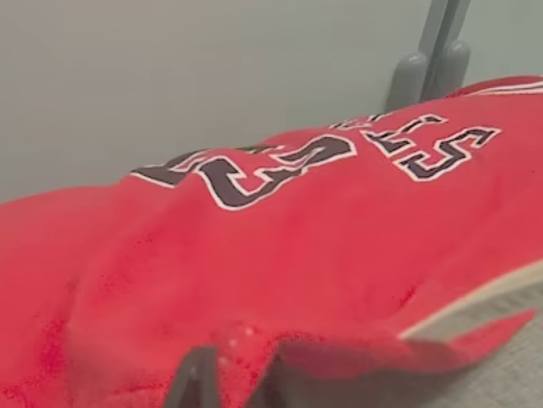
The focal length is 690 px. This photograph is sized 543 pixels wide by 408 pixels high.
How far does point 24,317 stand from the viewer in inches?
8.13

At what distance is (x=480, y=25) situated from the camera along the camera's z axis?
752mm

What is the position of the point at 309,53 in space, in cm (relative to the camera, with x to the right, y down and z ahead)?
(3.3, -13.4, 64.5)

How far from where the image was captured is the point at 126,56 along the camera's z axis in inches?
20.89

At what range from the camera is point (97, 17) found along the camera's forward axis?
0.499 metres

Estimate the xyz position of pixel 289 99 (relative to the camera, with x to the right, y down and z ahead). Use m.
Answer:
(0.016, -0.095, 0.663)

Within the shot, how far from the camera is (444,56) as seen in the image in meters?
0.753

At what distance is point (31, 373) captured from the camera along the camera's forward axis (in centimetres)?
18.6

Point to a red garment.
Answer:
(327, 229)

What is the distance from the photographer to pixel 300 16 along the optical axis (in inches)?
24.13

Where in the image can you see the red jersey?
[254,260]

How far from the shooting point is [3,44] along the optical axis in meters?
0.468
